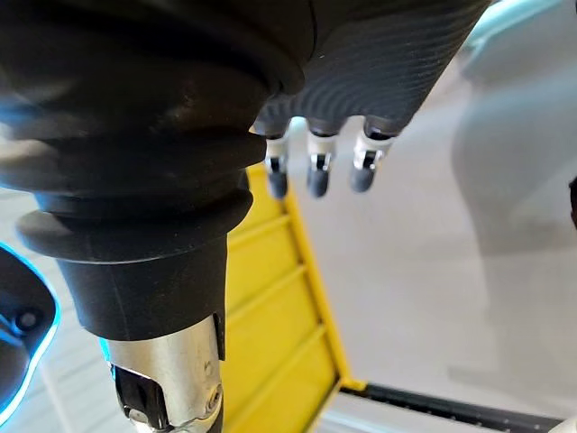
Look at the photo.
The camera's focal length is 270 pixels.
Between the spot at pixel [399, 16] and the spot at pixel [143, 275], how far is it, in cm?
8.6 cm

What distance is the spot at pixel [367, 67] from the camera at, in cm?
7.7 cm

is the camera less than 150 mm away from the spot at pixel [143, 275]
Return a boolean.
True

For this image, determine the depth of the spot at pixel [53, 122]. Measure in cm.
4.5 cm

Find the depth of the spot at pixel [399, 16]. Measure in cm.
6.1 cm

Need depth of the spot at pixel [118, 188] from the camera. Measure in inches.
2.1 in

